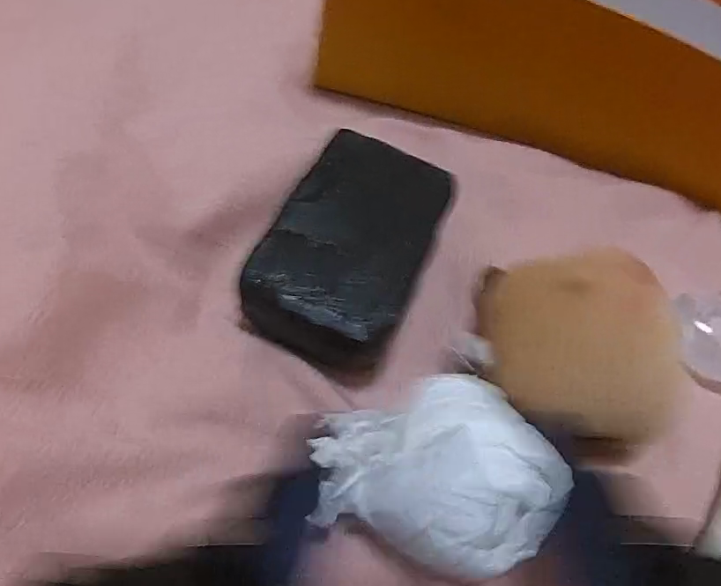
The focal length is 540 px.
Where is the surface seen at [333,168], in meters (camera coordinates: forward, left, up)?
(0.136, 0.007, 0.032)

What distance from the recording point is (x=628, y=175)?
18.7 centimetres

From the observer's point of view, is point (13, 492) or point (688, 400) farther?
point (688, 400)

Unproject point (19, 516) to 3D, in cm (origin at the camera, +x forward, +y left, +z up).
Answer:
(9.4, 7.6, -4.8)

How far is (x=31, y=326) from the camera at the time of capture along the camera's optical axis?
0.12m

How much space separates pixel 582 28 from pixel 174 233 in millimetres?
135

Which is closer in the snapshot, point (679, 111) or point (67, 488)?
point (67, 488)

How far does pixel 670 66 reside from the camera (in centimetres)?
14.3

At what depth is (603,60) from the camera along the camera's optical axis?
14.9 cm

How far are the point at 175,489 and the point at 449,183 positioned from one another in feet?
0.33

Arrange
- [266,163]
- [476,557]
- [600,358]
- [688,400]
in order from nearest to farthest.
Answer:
[476,557] < [600,358] < [688,400] < [266,163]

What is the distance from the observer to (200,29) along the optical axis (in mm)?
200

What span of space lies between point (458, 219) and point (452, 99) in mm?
49

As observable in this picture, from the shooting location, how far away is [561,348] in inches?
4.53

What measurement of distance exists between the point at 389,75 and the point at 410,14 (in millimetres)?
26

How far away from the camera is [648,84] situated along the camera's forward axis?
0.496 ft

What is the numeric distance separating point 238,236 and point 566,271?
3.45 inches

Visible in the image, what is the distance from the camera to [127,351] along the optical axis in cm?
12.3

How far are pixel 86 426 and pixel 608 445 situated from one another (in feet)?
0.42

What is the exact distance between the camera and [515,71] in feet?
0.53

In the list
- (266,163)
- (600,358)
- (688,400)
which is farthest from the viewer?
(266,163)

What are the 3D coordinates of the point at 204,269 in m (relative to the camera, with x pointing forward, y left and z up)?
(0.140, 0.042, 0.006)

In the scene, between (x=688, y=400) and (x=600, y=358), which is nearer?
(x=600, y=358)
